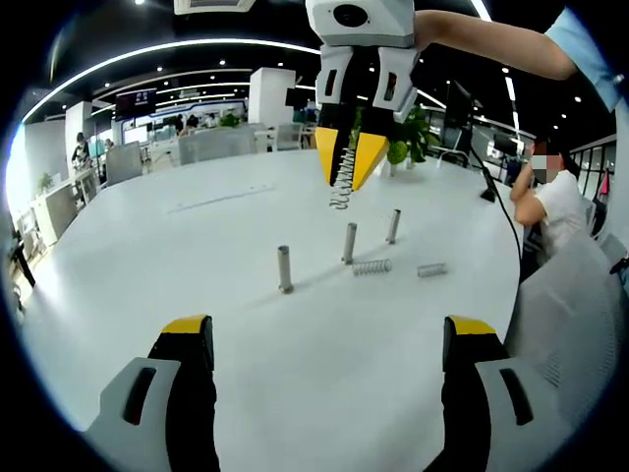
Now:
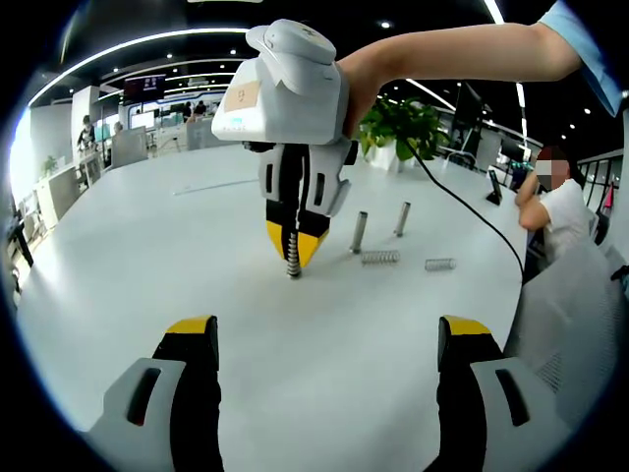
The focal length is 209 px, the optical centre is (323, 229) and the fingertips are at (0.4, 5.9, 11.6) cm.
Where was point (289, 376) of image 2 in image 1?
[288, 387]
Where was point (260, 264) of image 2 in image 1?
[257, 279]
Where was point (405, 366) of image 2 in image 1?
[403, 373]
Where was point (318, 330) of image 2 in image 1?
[314, 343]
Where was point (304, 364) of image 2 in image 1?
[302, 375]
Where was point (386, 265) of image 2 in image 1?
[379, 275]
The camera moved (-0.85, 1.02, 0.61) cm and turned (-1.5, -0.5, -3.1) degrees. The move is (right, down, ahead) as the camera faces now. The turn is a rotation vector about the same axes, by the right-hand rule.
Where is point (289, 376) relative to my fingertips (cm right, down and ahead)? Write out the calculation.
Match in image 1: (288, 387)
Lens distortion: too large to triangulate
Depth ≈ 13.0 cm
Right of the camera ≈ -2.6 cm
Down from the camera ≈ 11.3 cm
From the fingertips = (right, down, depth) - fingertips = (-2.6, 11.3, 13.0) - (0.4, 5.9, 11.6) = (-3.0, 5.4, 1.4) cm
Is that point where the fingertips would close? no
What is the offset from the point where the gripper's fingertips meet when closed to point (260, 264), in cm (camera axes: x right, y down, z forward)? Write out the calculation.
Match in image 1: (257, 279)
Lens distortion: small
Without the rotation = (257, 279) rotated by (1.5, 0.5, 3.1) degrees = (257, 270)
Disparity in y = 270 - 264 = 6 px, too small to triangulate
Depth ≈ 23.9 cm
Right of the camera ≈ -7.4 cm
Down from the camera ≈ 4.1 cm
From the fingertips = (right, down, depth) - fingertips = (-7.4, 4.1, 23.9) - (0.4, 5.9, 11.6) = (-7.8, -1.8, 12.3) cm
Is that point where the fingertips would close? no
